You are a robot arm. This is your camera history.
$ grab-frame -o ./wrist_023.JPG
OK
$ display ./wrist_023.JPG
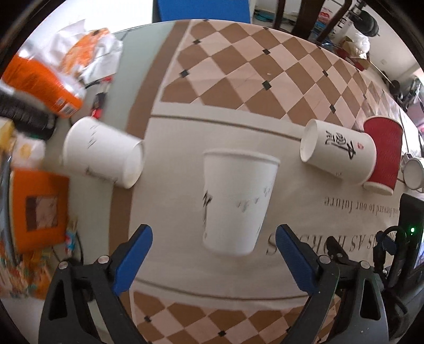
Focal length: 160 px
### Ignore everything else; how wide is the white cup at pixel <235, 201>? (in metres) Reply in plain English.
About 0.058 meters across.

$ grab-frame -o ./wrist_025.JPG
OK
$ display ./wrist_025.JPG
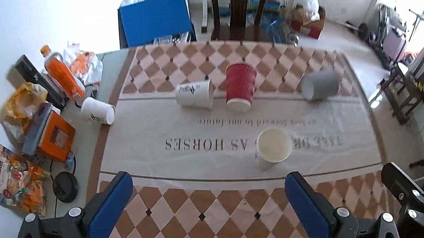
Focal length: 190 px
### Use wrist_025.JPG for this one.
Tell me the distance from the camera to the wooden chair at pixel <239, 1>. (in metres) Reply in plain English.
Estimated at 1.092 meters.

